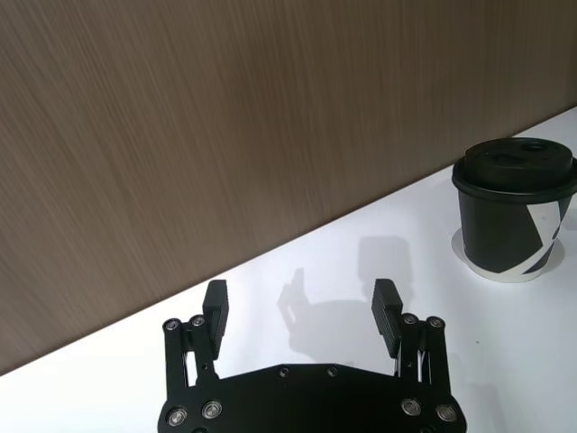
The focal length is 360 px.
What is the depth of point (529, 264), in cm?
28.5
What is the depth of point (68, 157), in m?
0.296
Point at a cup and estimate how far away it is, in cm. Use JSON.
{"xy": [514, 211], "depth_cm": 25.6}
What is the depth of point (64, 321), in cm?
34.8
